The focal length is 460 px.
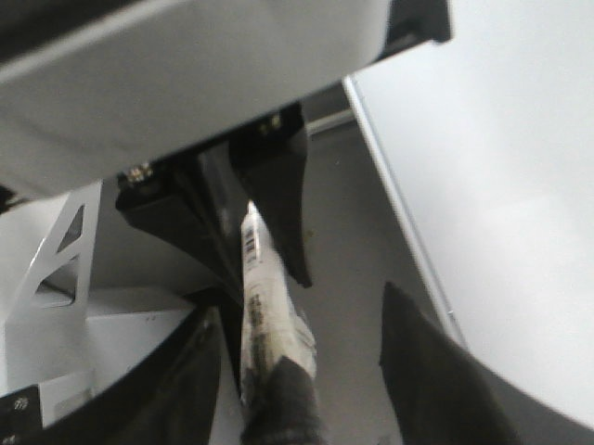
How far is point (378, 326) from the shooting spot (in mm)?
1115

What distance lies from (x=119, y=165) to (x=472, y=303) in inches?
15.64

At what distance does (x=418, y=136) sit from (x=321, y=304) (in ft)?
2.546

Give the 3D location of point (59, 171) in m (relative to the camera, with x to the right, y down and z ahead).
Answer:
(-0.031, -0.005, 0.060)

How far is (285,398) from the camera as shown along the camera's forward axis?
0.114m

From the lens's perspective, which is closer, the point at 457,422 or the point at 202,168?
the point at 457,422

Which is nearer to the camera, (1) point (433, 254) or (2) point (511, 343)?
(2) point (511, 343)

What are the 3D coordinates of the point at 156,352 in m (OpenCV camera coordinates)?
(-0.026, 0.027, 0.088)

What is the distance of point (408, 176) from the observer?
0.459 m

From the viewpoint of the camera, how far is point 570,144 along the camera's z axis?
0.318 meters

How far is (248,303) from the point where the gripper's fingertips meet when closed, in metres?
0.049

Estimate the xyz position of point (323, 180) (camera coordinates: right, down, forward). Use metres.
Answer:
(0.083, -0.089, 1.285)

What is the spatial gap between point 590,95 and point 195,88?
330 millimetres

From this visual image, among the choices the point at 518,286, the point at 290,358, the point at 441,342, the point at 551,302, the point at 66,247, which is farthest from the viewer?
the point at 66,247

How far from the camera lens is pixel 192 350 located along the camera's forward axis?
91mm

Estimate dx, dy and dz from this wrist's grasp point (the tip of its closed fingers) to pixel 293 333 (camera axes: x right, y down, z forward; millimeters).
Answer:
(-3, 6, 26)

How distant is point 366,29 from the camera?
0.178ft

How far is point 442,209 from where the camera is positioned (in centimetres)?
42.5

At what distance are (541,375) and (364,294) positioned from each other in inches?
31.56

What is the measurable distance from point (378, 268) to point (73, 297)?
0.782m

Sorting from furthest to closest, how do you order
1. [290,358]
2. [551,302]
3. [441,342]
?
[551,302], [290,358], [441,342]

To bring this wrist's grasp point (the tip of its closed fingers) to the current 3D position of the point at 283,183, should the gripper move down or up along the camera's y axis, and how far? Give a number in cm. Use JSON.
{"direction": "up", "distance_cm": 4.1}

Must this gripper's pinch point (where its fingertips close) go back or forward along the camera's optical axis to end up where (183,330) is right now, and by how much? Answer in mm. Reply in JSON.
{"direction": "back", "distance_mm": 18}

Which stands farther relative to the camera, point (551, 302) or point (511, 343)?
point (511, 343)

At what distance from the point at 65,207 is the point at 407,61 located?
0.367 meters

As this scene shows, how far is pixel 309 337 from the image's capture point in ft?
0.489

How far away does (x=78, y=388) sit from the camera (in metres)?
0.474
